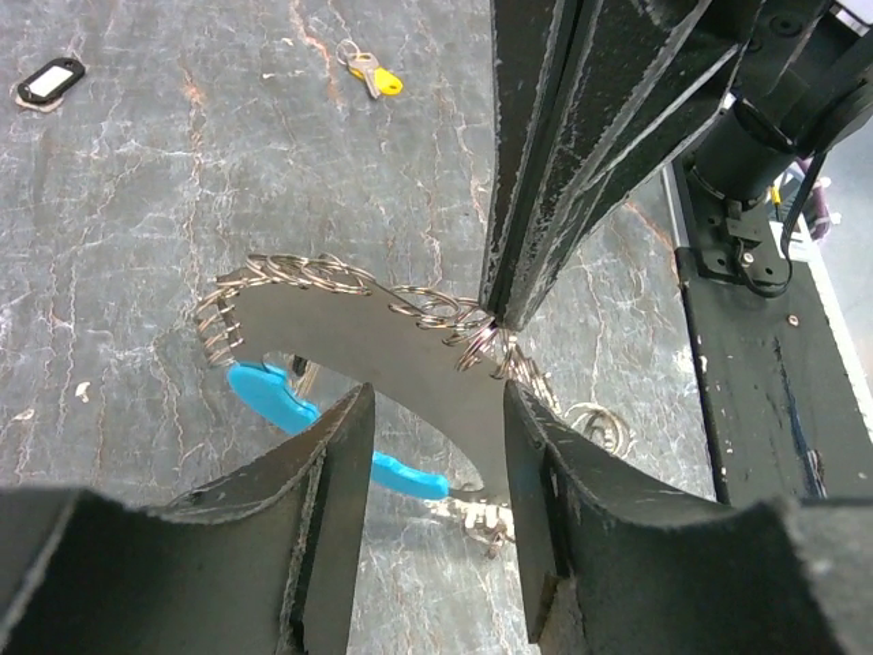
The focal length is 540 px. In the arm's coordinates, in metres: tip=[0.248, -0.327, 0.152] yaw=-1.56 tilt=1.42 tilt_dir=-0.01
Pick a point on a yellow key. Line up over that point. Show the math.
Yellow key: at (371, 79)
Going straight down, the gripper lands at: (404, 494)
Gap right in the image ≈ -0.035 m
Gap up in the image ≈ 0.327 m
Image right, in the arm's axes = (cos(yaw), sin(yaw)) = (cos(-1.56), sin(-1.56)) = (0.011, -1.000)
Image up, in the arm's axes = (-sin(yaw), cos(yaw)) = (1.000, 0.011)
Move = gap right · image right + gap up · image up = -0.035 · (0.011, -1.000) + 0.327 · (1.000, 0.011) = (0.327, 0.039) m
Target = tip + move = (0.248, -0.327) + (0.327, 0.039) = (0.575, -0.288) m
Length of the move = √(0.327² + 0.039²) = 0.329 m
Lined up already (within 0.02 m)? 0.329 ≥ 0.02, so no
